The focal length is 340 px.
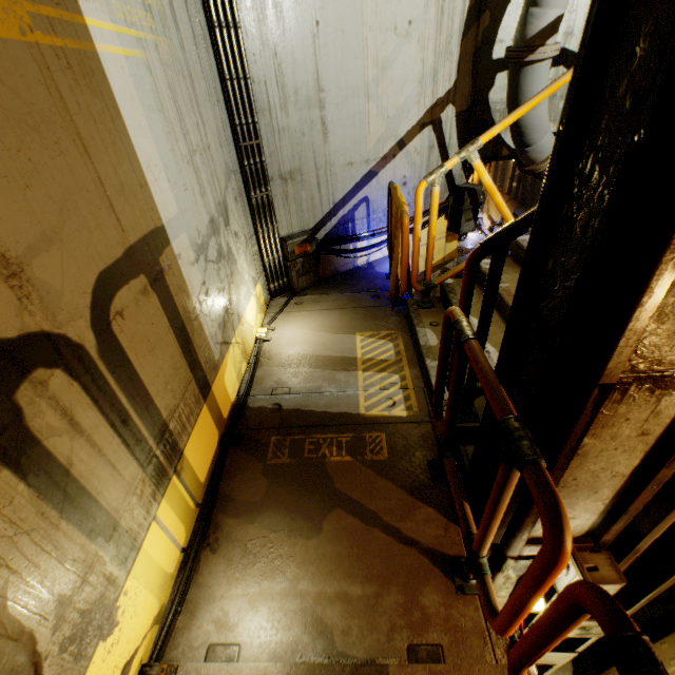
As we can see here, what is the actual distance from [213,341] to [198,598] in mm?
1834

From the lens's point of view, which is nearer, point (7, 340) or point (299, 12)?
point (7, 340)

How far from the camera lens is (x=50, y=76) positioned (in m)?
1.47

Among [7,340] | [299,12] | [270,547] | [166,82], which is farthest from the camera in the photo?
[299,12]

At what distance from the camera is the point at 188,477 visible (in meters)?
2.43

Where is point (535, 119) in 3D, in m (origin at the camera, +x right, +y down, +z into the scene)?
(2.79, -3.08, 4.77)

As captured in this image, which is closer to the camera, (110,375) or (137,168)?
(110,375)

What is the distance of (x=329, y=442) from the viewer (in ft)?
9.53

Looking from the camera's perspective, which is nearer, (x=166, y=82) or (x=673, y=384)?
(x=673, y=384)

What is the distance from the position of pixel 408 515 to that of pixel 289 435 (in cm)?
119

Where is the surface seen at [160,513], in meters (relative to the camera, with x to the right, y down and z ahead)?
(-1.09, 1.09, 2.09)

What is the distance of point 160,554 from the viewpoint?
2062 millimetres

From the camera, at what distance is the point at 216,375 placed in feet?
9.89

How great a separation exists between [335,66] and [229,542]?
16.6 feet

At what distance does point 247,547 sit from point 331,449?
927 mm

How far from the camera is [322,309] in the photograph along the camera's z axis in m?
4.67

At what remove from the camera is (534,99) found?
113 inches

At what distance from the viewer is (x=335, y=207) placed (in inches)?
196

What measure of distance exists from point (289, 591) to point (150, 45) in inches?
143

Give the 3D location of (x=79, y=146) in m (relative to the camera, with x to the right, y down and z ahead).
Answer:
(-1.23, -0.91, 1.61)

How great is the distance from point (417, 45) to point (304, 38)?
1.74 meters

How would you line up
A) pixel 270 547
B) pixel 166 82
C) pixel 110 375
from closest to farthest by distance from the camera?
pixel 110 375
pixel 270 547
pixel 166 82

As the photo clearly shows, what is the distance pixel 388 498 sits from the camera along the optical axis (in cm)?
247
